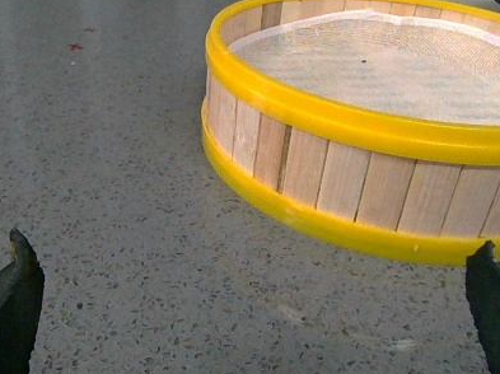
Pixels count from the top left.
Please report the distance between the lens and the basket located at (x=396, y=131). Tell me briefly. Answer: It's roughly 19.5 cm from the lens.
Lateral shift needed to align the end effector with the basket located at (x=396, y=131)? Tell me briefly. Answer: Looks like 6.5 cm to the right.
